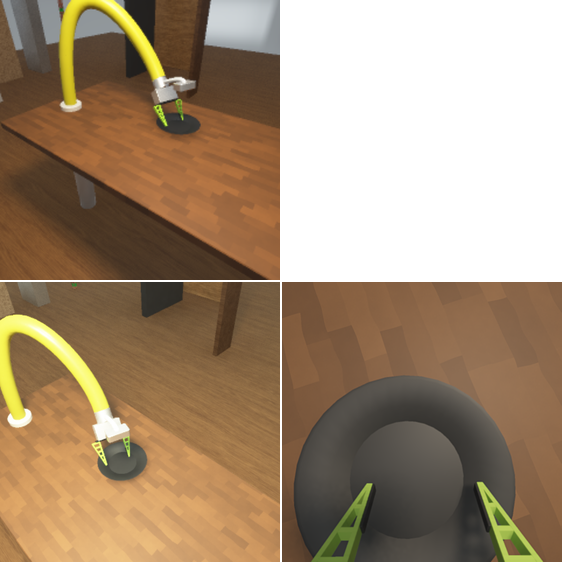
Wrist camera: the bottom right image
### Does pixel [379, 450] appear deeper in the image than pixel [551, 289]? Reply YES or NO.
NO.

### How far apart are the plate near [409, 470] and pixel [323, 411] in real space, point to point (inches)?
3.6 in.

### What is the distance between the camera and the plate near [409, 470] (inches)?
5.8 in.

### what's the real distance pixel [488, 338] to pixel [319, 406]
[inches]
6.7 in.

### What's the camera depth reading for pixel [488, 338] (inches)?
6.8 in.

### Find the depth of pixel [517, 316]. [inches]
6.9 in.

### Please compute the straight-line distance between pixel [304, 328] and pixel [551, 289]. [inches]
9.8 in.

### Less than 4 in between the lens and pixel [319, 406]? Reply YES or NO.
NO.

